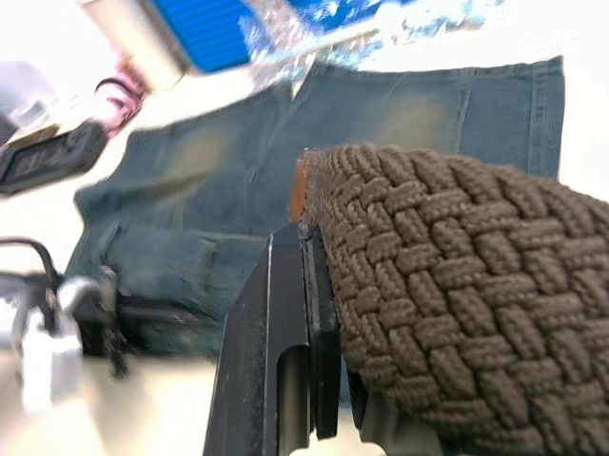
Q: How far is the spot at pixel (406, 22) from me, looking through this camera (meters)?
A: Roughly 0.470 m
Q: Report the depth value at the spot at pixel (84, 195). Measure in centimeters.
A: Roughly 49.2 cm
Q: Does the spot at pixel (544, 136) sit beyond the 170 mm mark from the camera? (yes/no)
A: Yes
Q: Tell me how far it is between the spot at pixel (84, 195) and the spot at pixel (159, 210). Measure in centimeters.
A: Roughly 14.0 cm
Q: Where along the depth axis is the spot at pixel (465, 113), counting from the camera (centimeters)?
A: Roughly 36.5 cm
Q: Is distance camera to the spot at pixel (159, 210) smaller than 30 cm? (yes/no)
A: No
